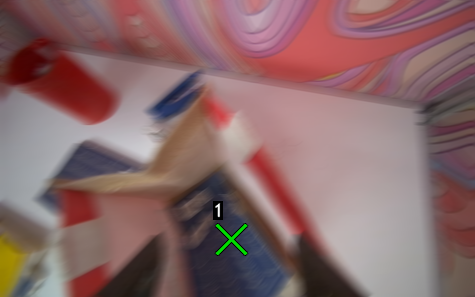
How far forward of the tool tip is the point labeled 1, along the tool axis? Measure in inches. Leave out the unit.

4

